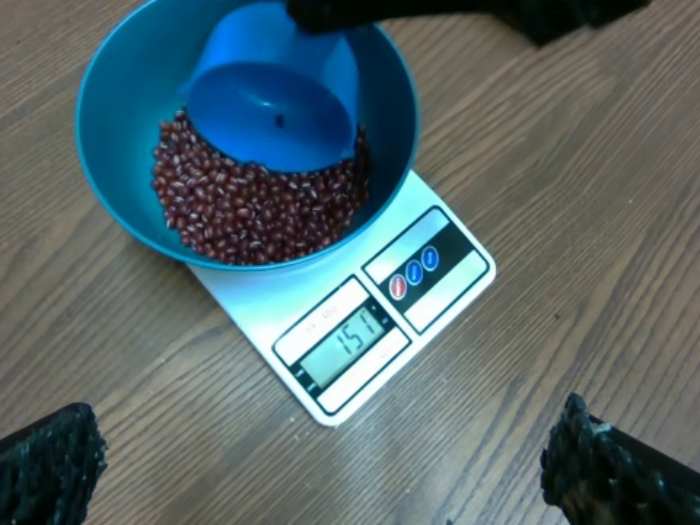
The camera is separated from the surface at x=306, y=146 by 0.268 m.
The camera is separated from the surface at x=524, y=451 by 0.293 m.
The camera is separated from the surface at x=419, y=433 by 0.290 m.
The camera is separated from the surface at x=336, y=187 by 0.276 m.
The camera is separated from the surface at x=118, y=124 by 0.253 m.
